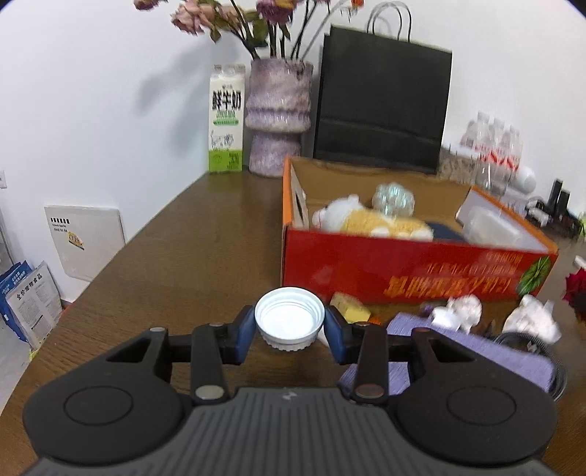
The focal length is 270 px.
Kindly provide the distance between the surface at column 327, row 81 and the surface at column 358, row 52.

3.5 inches.

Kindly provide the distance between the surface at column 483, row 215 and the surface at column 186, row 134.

26.0 inches.

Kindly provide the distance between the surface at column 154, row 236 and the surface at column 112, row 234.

25.0 inches.

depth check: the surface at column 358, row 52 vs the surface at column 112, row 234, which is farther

The surface at column 112, row 234.

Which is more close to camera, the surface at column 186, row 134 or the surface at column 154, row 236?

The surface at column 154, row 236.

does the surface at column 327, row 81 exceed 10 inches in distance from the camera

Yep.

